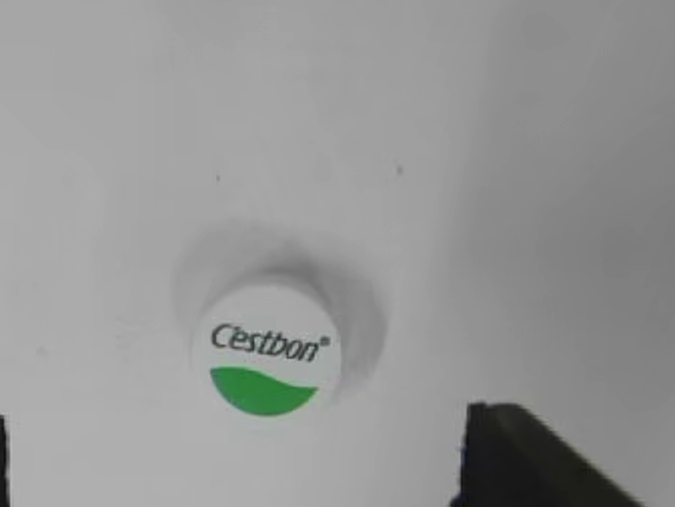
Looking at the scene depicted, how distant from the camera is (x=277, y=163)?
18.7 cm

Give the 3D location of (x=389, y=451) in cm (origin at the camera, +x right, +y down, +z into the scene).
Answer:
(1.0, 3.9, 19.6)

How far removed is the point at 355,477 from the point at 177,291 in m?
0.05

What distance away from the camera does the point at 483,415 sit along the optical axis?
0.12 m

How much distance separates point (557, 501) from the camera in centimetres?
9.5

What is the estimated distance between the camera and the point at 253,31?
0.18 metres

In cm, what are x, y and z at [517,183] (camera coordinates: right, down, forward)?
(3.4, -1.3, 19.0)

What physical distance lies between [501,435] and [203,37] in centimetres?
10.5

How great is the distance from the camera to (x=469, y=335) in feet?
0.64

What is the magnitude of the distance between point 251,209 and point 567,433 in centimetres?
7.6

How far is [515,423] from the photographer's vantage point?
114 mm

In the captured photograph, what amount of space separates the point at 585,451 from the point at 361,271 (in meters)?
0.06

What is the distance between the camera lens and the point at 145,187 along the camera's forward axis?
7.34 inches

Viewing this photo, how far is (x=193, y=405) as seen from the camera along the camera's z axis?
19.3 cm

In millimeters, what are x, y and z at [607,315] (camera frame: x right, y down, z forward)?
(52, 12, 195)

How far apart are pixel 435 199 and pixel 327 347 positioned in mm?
35

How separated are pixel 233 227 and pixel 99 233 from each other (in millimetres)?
26

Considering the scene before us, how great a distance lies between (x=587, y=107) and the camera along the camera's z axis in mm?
189
